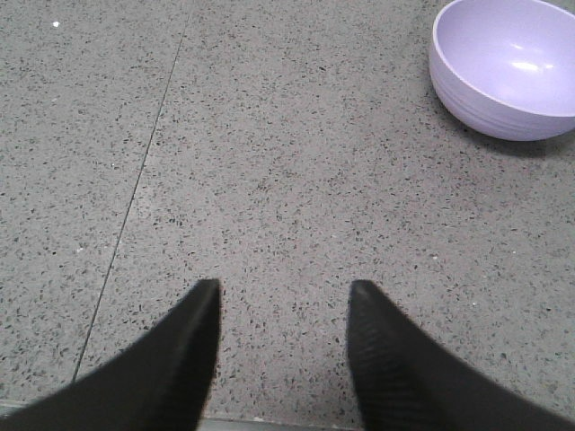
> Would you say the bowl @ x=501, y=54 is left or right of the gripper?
right
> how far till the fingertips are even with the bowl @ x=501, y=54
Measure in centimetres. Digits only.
28.9
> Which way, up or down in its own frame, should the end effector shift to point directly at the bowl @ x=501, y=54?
up
